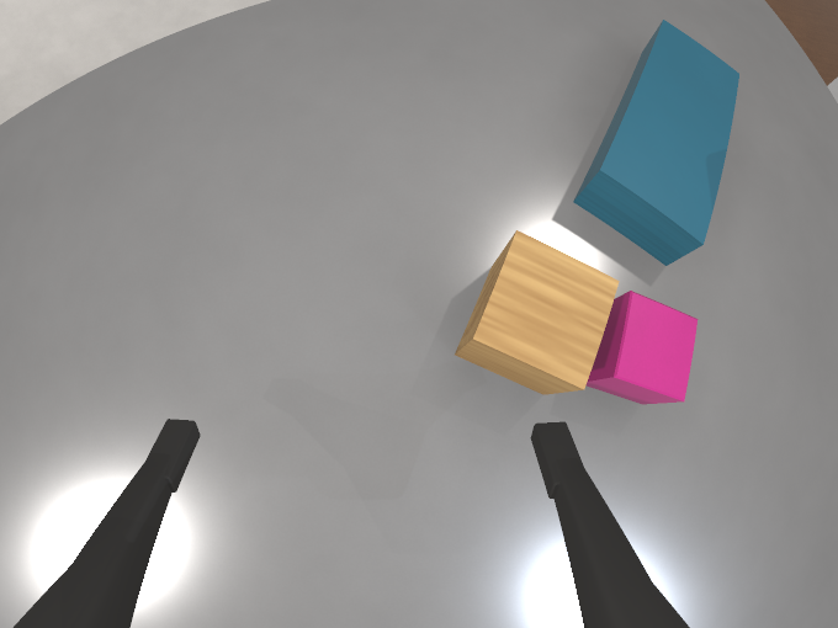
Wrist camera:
find the forward offset of pixel <350, 314> from the fingertips along the gripper's pointing direction
Measure in centimeters.
=> ~5.2 cm.
vertical gripper-frame offset to the block at pixel <664, 148> (centimeters)?
=> 7.8 cm up.
How far are the gripper fingertips from the cube at pixel <645, 351> (centimeters)?
=> ~9.7 cm.
How far in front of the end effector tip, along its axis, is the block at pixel <664, 148> (centimeters)?
=> ~7.5 cm.
